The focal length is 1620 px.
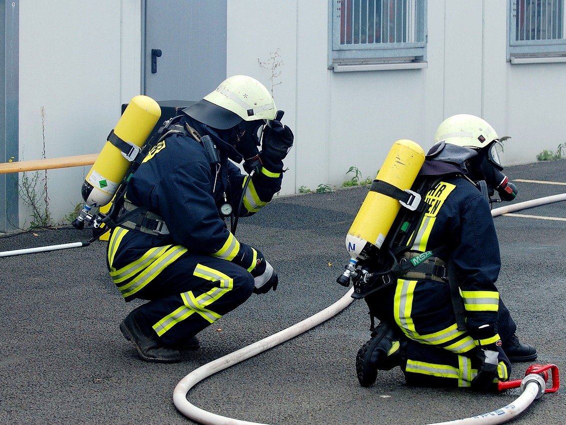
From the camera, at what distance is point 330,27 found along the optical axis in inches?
805

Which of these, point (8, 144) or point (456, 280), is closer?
point (456, 280)

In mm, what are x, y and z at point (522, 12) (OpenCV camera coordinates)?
(3753, -3128, 25355)

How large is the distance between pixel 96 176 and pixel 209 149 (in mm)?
888

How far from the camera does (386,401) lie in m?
7.50

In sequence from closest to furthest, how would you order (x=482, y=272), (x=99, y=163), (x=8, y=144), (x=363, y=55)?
1. (x=482, y=272)
2. (x=99, y=163)
3. (x=8, y=144)
4. (x=363, y=55)

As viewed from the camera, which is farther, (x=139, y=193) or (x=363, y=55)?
(x=363, y=55)

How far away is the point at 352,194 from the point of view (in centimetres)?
2001

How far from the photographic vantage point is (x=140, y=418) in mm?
7047

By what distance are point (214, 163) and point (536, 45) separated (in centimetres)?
1764

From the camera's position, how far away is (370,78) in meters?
21.3

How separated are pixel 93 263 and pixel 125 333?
4.41 m

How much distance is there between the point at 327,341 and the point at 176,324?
1290mm

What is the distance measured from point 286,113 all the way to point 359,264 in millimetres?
12114

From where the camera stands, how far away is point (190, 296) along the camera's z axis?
829 centimetres

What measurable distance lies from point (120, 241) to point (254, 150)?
1038 mm

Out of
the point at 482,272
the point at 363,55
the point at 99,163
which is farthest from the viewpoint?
the point at 363,55

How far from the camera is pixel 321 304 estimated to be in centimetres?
1102

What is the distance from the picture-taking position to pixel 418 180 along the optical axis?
25.9ft

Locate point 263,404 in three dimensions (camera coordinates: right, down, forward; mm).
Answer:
(-90, 881, 7433)

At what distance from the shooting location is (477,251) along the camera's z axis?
7311 mm

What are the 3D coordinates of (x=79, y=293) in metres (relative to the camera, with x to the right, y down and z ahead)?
(-1.44, 0.57, 11.38)

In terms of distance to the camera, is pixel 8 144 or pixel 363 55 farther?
pixel 363 55
